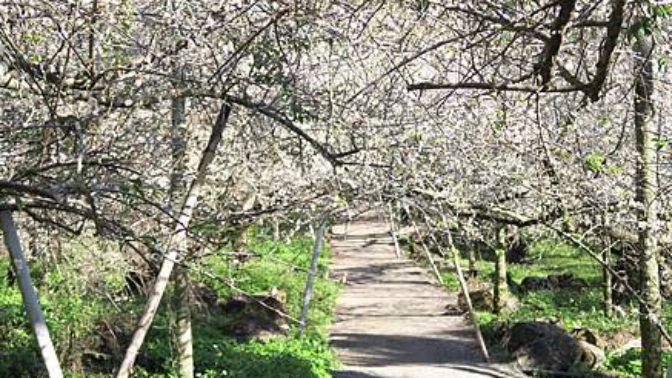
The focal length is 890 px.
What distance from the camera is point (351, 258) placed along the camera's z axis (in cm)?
2522

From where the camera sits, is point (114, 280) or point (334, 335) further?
point (334, 335)

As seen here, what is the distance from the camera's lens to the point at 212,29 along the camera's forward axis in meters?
4.64

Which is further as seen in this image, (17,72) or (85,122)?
(85,122)

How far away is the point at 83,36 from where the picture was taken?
175 inches

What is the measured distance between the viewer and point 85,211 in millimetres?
3635

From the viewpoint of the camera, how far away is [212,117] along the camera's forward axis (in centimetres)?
751

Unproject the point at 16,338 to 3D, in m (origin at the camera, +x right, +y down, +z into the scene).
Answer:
(-3.76, 1.77, 10.76)

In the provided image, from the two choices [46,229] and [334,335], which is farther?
[334,335]

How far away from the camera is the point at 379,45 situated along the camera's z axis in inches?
168

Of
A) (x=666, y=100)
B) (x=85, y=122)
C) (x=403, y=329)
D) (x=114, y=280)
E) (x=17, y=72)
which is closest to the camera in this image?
(x=17, y=72)

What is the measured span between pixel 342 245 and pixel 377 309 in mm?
10003

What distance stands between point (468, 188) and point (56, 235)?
3.25 m

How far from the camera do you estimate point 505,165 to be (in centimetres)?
710

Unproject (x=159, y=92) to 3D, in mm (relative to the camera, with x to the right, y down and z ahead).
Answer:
(-912, -497, 4669)

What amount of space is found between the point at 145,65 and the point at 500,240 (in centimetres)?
1139

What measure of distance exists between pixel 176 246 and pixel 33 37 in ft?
4.72

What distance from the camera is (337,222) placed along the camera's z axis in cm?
1080

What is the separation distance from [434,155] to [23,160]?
2684 millimetres

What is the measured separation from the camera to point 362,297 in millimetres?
19459

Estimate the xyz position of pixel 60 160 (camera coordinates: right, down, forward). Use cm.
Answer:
(-126, -13, 416)

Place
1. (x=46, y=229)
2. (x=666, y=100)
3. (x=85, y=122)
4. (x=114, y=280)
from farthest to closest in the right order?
1. (x=114, y=280)
2. (x=666, y=100)
3. (x=46, y=229)
4. (x=85, y=122)

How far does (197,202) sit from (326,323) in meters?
10.1
